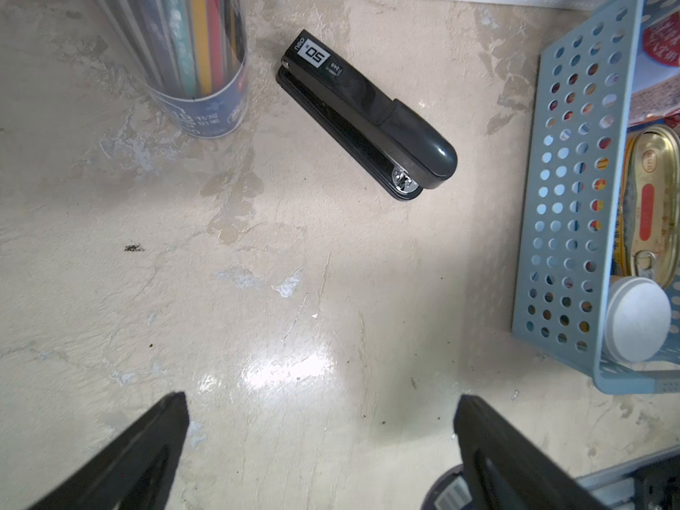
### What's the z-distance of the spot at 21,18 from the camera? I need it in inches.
about 7.0 inches

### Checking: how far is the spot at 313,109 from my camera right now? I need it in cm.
about 23.0 centimetres

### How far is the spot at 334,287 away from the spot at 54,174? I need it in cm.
about 22.2 centimetres

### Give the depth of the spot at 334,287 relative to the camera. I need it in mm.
about 252 millimetres

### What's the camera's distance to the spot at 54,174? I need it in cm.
about 19.1 centimetres

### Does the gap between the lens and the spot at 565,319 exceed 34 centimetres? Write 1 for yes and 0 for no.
0

